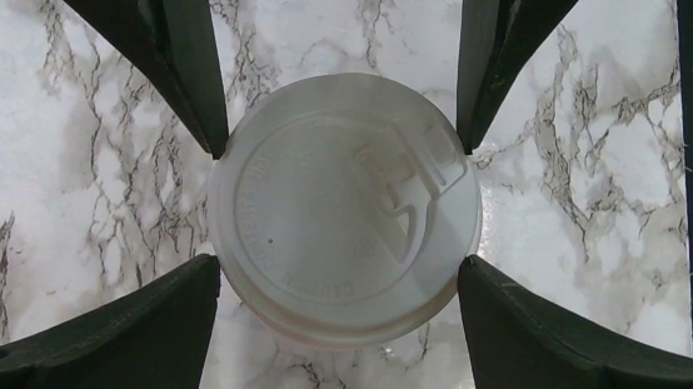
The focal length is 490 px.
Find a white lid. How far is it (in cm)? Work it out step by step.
Pixel: (345, 194)
Endpoints: (284, 87), (402, 333)
Size in pixels = √((402 - 284)² + (333 - 87)²) = 273 px
Physical size ≈ 8.2 cm
Depth = focal length × physical size / size in pixels = 490 × 8.2 / 273 = 14.7 cm
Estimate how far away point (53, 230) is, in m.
0.261
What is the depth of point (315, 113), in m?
0.149
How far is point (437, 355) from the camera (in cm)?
25.6
